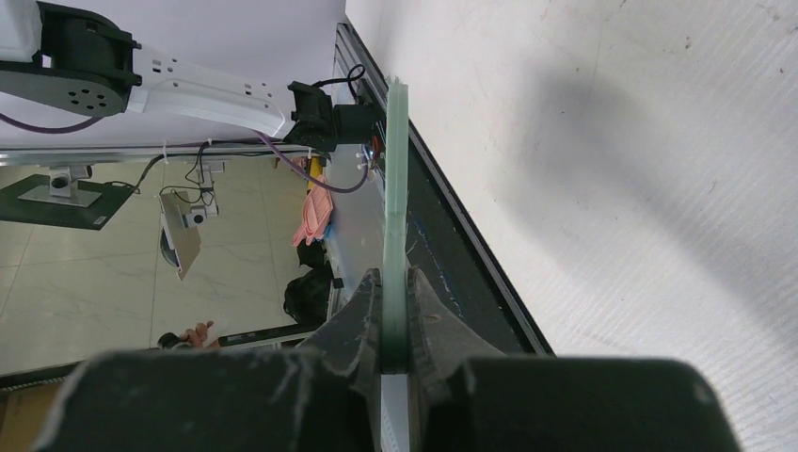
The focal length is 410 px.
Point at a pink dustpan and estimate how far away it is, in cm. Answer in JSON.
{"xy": [317, 209], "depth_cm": 106.1}
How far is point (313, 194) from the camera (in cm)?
109.5
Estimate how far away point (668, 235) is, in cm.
22.1
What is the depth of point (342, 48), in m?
0.810
